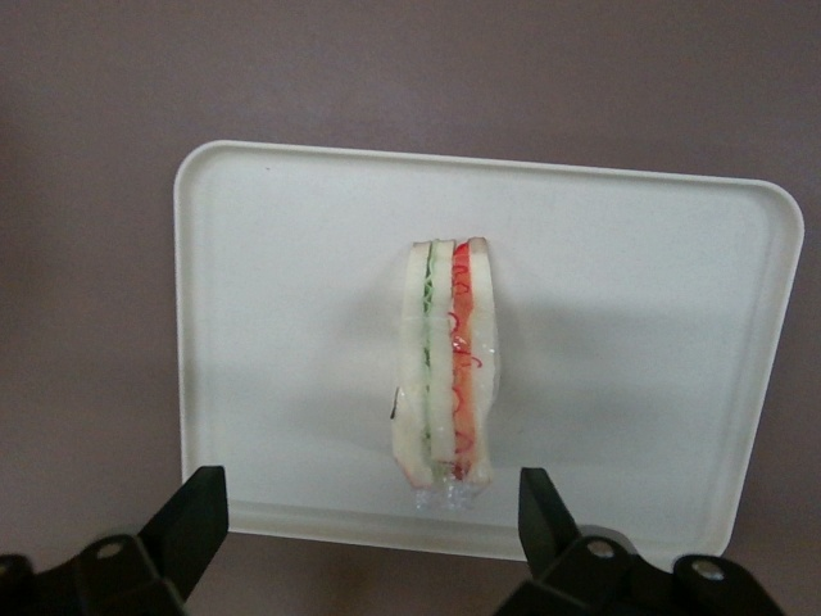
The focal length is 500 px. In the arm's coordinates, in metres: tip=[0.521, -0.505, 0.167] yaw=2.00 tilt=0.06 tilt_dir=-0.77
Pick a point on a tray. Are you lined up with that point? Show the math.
Tray: pixel (643, 282)
Where the gripper would land: (401, 374)
Gap right in the image ≈ 0.148 m
Gap up in the image ≈ 0.042 m
Image right, in the arm's axes = (cos(yaw), sin(yaw)) = (cos(2.00), sin(2.00)) = (-0.416, 0.909)
Image up, in the arm's axes = (-sin(yaw), cos(yaw)) = (-0.909, -0.416)
Move = gap right × image right + gap up × image up = 0.148 × (-0.416, 0.909) + 0.042 × (-0.909, -0.416) = (-0.100, 0.117) m
New position = tip + move = (0.521, -0.505) + (-0.100, 0.117) = (0.421, -0.388) m
Distance to move = √((-0.100)² + 0.117²) = 0.154 m
Lined up (within 0.02 m)? 0.154 ≥ 0.02, so no
